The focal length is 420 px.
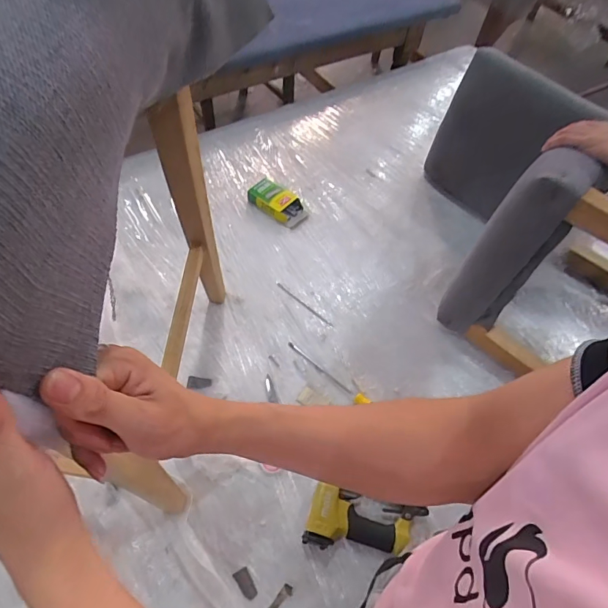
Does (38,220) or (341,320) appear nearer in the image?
(38,220)

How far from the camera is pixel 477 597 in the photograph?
0.27m

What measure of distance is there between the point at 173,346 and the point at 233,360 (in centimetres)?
28.4

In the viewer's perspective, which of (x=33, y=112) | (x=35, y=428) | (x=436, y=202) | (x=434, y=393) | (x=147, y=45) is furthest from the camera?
(x=436, y=202)

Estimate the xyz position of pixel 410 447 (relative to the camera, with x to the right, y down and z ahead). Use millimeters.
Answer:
(84, 113, 335)

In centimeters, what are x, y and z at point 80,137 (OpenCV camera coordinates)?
(-12.3, -9.2, 23.3)

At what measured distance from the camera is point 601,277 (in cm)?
107.2

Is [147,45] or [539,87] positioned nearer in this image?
[147,45]

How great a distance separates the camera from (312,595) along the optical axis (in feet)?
2.22

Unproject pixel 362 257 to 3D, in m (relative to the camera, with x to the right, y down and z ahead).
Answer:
(0.143, -0.114, 1.044)

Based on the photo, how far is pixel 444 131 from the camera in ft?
3.53

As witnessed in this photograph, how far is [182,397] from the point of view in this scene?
293 mm

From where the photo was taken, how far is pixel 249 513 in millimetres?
724

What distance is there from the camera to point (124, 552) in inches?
26.68

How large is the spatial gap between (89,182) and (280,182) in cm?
94.3

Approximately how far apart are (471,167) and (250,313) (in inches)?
28.21

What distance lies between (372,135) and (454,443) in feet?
3.90

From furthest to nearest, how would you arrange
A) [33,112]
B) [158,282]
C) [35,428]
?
[158,282]
[35,428]
[33,112]

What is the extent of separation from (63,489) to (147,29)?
1.015 feet

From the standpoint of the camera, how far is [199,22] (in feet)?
1.23

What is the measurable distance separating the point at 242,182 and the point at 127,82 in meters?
0.89

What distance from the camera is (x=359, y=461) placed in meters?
0.33

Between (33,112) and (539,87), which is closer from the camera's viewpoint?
(33,112)
